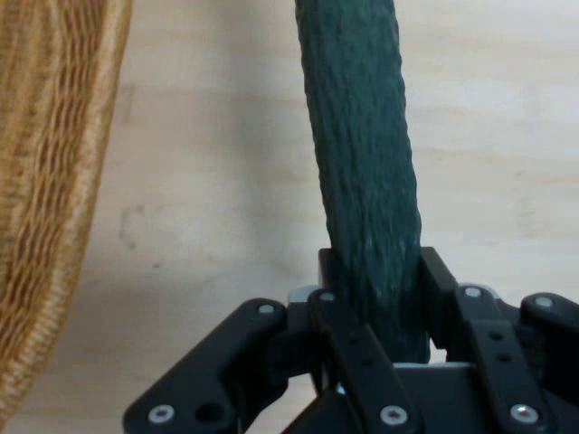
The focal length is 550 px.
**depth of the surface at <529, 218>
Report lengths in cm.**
31.7 cm

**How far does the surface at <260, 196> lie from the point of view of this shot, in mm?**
298 mm

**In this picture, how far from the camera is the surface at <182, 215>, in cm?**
29.0 cm

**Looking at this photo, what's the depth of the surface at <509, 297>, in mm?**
302 mm

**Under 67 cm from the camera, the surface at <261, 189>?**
Yep

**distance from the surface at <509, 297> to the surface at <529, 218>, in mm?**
49 mm

